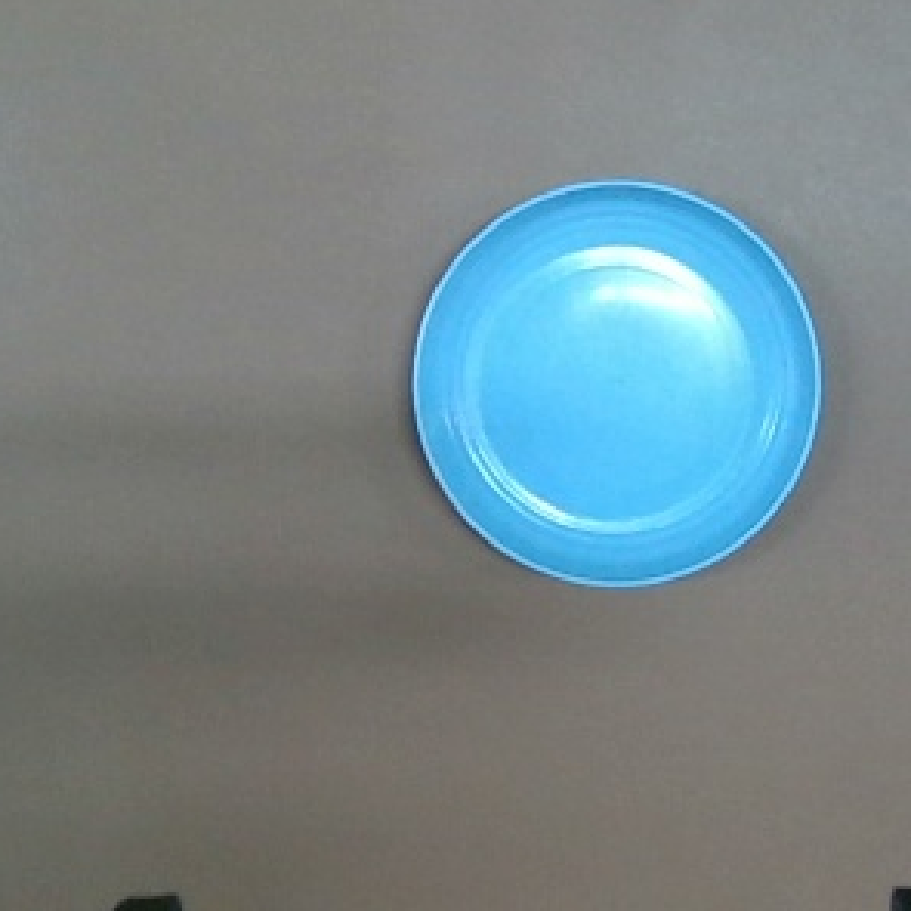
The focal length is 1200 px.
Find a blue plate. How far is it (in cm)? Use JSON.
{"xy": [616, 381], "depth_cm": 59.8}
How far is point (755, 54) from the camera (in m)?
0.579
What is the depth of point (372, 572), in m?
0.616
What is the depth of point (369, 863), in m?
0.642
